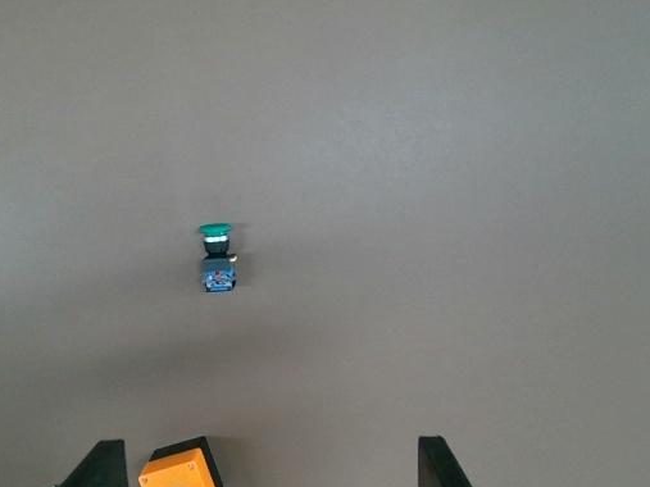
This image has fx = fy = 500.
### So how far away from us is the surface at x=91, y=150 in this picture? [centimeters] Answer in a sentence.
The camera sees the surface at x=91, y=150 at a depth of 58.4 cm.

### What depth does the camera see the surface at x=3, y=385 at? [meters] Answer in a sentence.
The distance from the camera to the surface at x=3, y=385 is 0.607 m.

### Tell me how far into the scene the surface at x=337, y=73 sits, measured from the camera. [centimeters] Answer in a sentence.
The surface at x=337, y=73 appears at a camera distance of 58.6 cm.

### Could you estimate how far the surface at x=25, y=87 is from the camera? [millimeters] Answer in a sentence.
The camera is separated from the surface at x=25, y=87 by 574 mm.

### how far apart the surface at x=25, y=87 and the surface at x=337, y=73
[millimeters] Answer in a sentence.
The straight-line distance between the surface at x=25, y=87 and the surface at x=337, y=73 is 368 mm.

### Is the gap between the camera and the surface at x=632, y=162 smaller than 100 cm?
Yes

